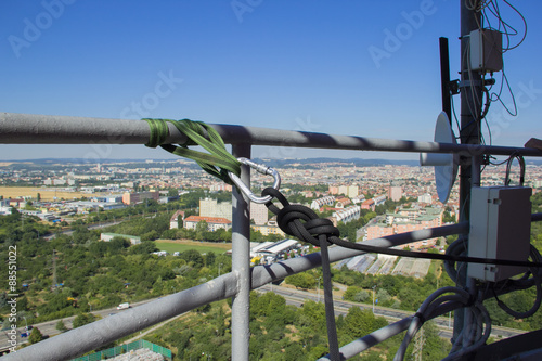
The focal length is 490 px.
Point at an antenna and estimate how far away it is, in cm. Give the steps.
Location: (442, 159)
Opposite edges: (441, 112), (443, 203)
Span in the image = √((443 − 441)² + (203 − 112)²) = 91 px
True span ≈ 38.0 cm
Distance = focal length × true span ÷ span in the image = 490 × 38.0 ÷ 91 = 204.6 cm
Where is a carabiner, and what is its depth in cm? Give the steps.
Location: (259, 170)
Opposite edges: (228, 172), (279, 187)
Span in the image = √((279 − 228)² + (187 − 172)²) = 53 px
True span ≈ 10.7 cm
Distance = focal length × true span ÷ span in the image = 490 × 10.7 ÷ 53 = 98.9 cm
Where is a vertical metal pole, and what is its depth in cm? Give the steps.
Location: (241, 261)
Opposite edges: (241, 359), (243, 144)
Span in the image = √((243 − 241)² + (359 − 144)²) = 215 px
True span ≈ 45.9 cm
Distance = focal length × true span ÷ span in the image = 490 × 45.9 ÷ 215 = 104.6 cm
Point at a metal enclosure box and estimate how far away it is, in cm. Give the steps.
Location: (499, 230)
Opposite edges: (492, 281), (504, 187)
Span in the image = √((504 − 492)² + (281 − 187)²) = 95 px
True span ≈ 33.5 cm
Distance = focal length × true span ÷ span in the image = 490 × 33.5 ÷ 95 = 172.8 cm
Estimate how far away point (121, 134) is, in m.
0.869
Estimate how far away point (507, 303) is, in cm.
188.8
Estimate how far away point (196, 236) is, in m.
2.198
